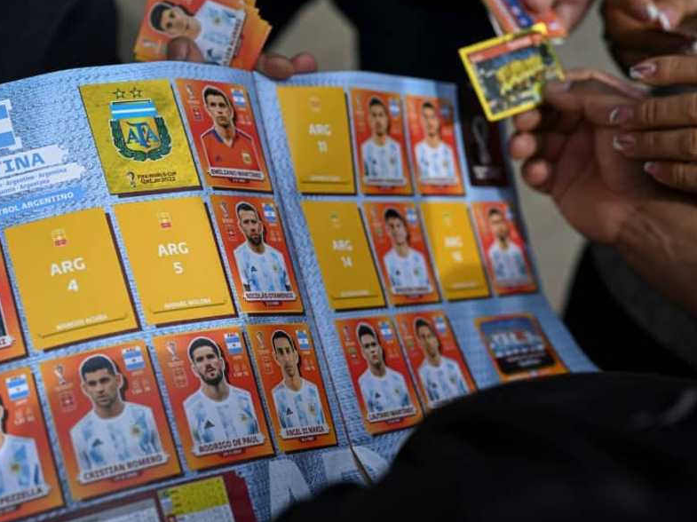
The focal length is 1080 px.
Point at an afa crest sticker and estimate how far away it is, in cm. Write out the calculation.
Location: (139, 137)
Edge pixels: (106, 83), (173, 190)
Size in the image = sqrt((173 - 106)^2 + (190 - 83)^2) = 126 px
Real size ≈ 6.0 cm
Depth = focal length * real size / size in the image = 1080 * 6.0 / 126 = 51.4 cm
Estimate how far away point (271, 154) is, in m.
0.569
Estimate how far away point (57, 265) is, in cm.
48.6
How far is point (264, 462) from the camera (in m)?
0.494
